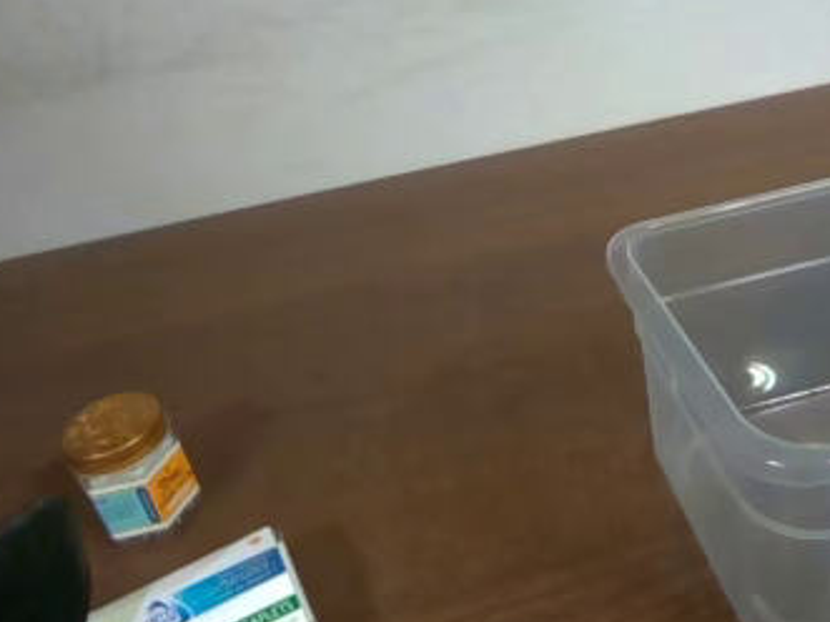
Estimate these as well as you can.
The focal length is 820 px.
- Say the jar is blown leftward. Does it drift toward the middle or the edge of the image?
- the edge
- For someone standing in front of the camera and facing it, is the jar to their left or right?
- right
